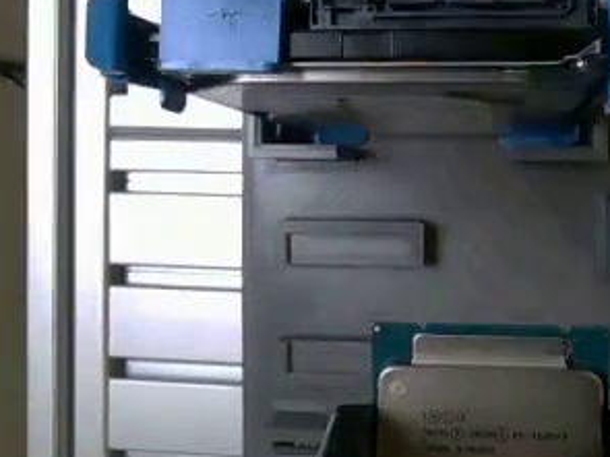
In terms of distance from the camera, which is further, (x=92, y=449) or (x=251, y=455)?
(x=92, y=449)

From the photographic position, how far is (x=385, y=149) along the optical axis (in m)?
0.313

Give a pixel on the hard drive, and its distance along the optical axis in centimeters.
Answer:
(387, 27), 16.5 centimeters

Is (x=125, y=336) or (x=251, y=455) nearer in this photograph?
(x=251, y=455)

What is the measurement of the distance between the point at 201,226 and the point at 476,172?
0.114m

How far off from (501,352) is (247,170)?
0.650 ft

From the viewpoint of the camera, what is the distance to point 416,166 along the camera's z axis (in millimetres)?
311

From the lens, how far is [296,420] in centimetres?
32.1

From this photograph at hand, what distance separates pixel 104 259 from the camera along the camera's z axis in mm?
352

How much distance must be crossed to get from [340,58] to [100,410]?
0.236 m

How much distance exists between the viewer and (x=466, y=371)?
0.452 feet

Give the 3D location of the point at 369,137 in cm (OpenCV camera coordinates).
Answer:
(2.5, -3.5, 31.4)

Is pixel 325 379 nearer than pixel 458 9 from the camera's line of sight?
No

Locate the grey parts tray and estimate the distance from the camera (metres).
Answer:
[468, 214], 0.307 metres

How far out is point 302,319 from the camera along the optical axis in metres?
0.321

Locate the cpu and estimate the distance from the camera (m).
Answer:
[489,449], 0.135 m

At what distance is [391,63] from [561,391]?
0.244 feet

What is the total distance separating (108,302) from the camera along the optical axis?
35.4 centimetres

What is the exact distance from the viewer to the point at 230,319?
0.340 m

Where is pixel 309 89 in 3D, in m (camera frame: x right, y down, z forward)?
(0.001, -0.032, 0.189)
